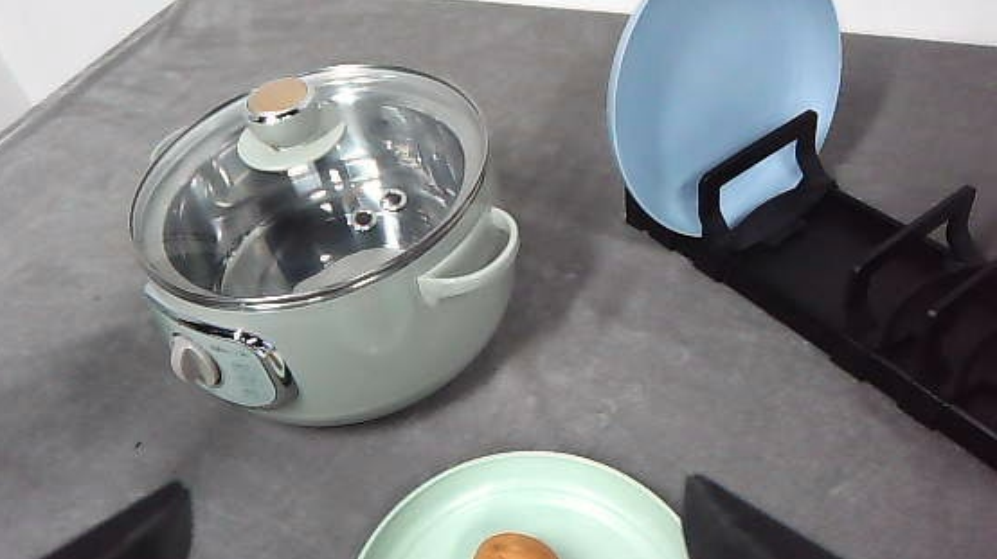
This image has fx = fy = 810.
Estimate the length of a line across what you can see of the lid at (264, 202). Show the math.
True span ~ 23.4 cm
Opposite edges: (137, 250), (481, 121)
Span in the image = sqrt((481 - 137)**2 + (250 - 121)**2) = 367 px
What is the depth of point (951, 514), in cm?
44.0
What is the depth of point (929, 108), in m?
0.661
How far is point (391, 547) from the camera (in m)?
0.470
